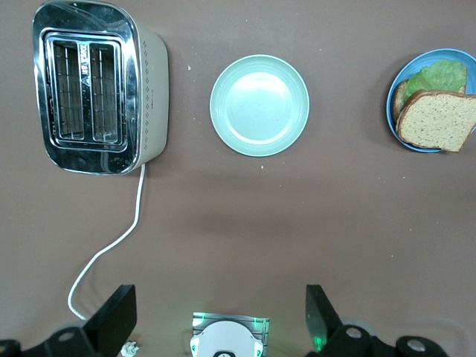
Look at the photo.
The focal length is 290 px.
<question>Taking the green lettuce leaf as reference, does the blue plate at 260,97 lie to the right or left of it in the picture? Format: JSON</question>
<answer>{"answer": "left"}</answer>
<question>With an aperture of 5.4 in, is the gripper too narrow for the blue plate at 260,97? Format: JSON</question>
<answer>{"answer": true}</answer>
